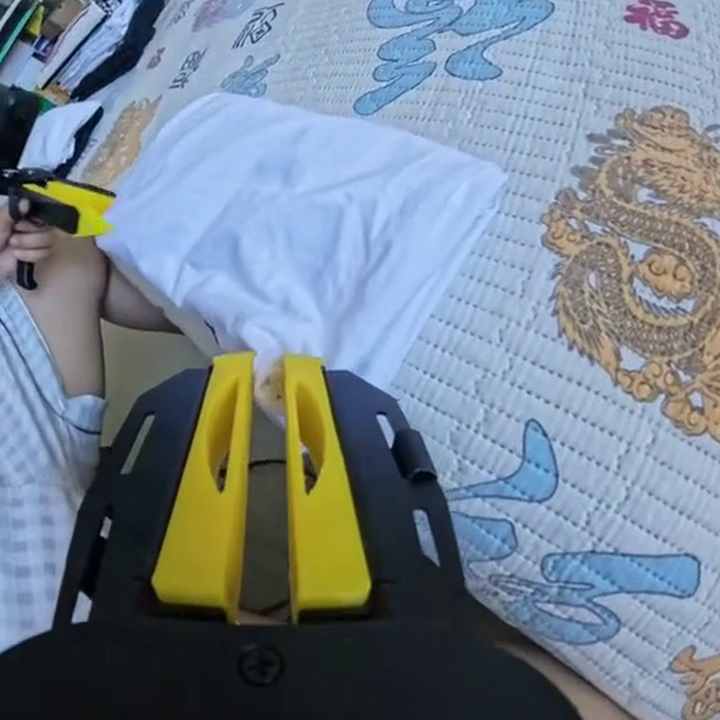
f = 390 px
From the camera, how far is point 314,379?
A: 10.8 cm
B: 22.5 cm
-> A
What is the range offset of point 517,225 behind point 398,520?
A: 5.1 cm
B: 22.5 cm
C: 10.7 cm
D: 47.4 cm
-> C
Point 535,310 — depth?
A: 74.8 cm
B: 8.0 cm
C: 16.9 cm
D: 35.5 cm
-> C
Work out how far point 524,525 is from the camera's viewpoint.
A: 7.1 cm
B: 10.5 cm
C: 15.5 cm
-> C
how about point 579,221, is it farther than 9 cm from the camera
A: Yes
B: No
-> A
